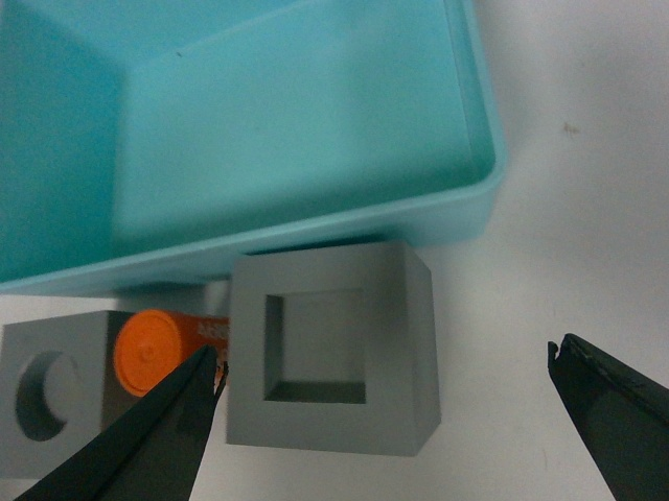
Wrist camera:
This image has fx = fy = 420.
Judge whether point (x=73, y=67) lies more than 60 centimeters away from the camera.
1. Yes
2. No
2
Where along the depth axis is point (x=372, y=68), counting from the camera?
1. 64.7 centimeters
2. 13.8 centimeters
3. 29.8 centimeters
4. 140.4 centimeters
3
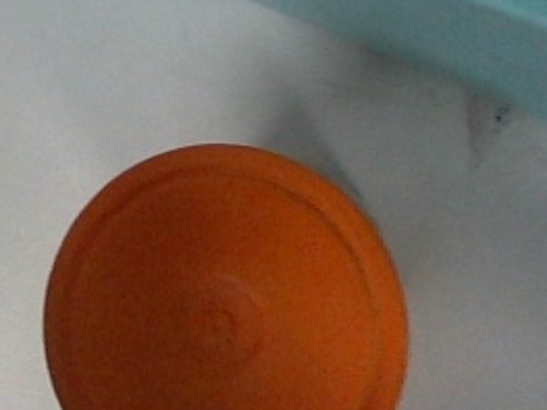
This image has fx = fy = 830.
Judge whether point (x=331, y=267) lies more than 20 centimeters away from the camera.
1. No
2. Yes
1
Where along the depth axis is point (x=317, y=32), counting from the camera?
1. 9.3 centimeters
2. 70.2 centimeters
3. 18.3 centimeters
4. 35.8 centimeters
3
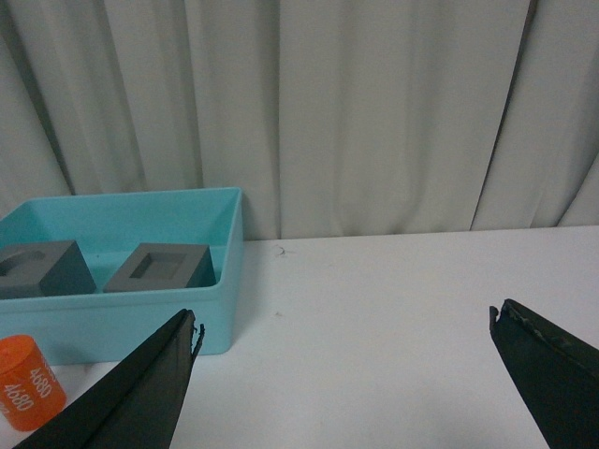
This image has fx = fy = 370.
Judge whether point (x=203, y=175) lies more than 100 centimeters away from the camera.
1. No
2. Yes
1
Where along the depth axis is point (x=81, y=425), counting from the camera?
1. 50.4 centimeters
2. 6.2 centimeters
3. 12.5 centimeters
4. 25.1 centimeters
2
